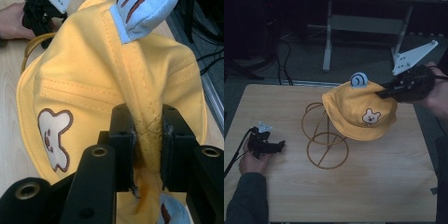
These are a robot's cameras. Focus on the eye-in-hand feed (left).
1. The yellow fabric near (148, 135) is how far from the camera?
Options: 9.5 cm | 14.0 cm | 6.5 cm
9.5 cm
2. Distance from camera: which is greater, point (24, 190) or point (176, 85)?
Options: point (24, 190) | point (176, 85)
point (176, 85)
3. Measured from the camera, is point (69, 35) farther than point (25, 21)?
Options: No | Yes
No
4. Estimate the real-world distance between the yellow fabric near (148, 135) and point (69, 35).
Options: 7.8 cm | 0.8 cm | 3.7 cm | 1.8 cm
7.8 cm
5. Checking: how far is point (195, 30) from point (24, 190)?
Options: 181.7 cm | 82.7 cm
181.7 cm
